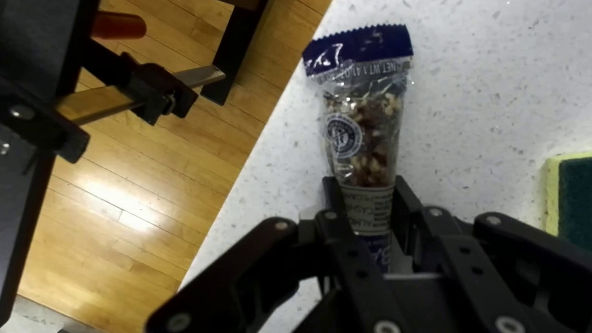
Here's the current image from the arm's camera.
[request] Tell me the distance from the camera to the wrapper near (362, 124). [millimetres]
[reply] Approximately 140 millimetres.
[request] Judge whether the spot at (407, 197) lies more than 70 millimetres away from the camera.
[reply] yep
[request] What's the camera's distance to the spot at (141, 146)? [millimetres]
[reply] It's 1127 millimetres away.
